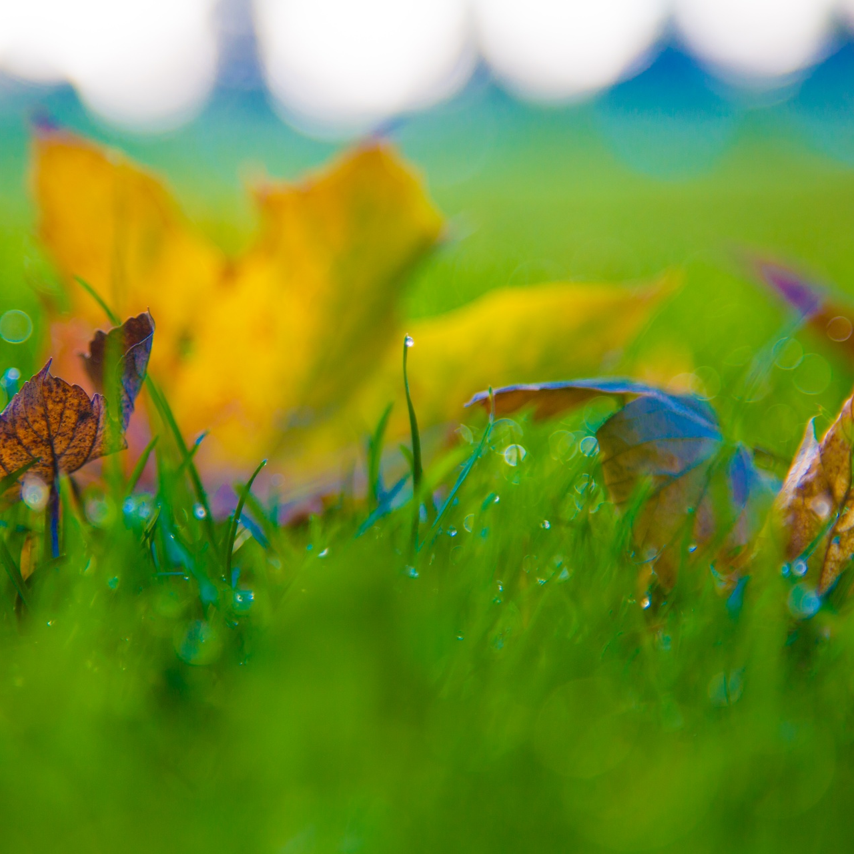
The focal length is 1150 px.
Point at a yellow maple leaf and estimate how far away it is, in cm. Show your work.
Pixel: (300, 305)
Edges: (44, 243), (602, 366)
Apparent size = sqrt((602 - 44)^2 + (366 - 243)^2) = 571 px
Physical size: about 10.0 cm
Depth = focal length * physical size / apparent size = 1150 * 10.0 / 571 = 20.1 cm
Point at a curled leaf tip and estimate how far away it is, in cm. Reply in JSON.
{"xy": [832, 462], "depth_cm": 18.1}
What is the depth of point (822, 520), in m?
0.184
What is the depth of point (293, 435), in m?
0.214
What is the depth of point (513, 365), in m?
0.212
